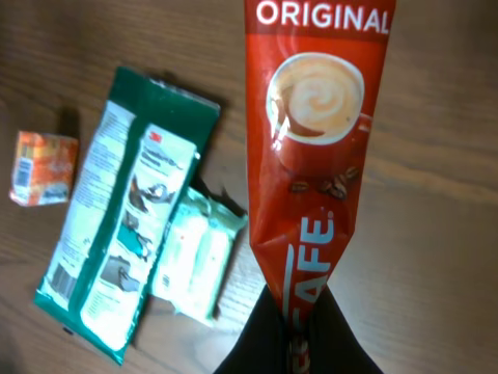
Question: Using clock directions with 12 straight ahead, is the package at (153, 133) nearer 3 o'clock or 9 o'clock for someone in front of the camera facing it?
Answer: 3 o'clock

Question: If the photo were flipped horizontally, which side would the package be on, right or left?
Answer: Right

